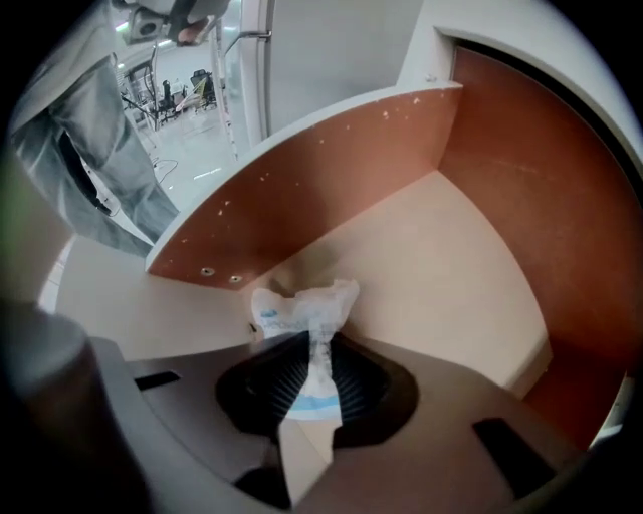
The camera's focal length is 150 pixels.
- i need the depth for pixel (419, 253)
- 0.123 meters
- i need the depth for pixel (344, 300)
- 0.108 meters
- i need the depth for pixel (401, 146)
- 0.091 meters
- i need the depth for pixel (320, 169)
- 0.084 meters
- i need the depth for pixel (214, 184)
- 0.065 meters
- i need the depth for pixel (316, 157)
- 0.076 meters
- Between pixel (214, 184) and pixel (419, 253), what's the distance?
- 0.158 meters
- How far does pixel (334, 145) sit from pixel (401, 146)?
- 0.059 meters
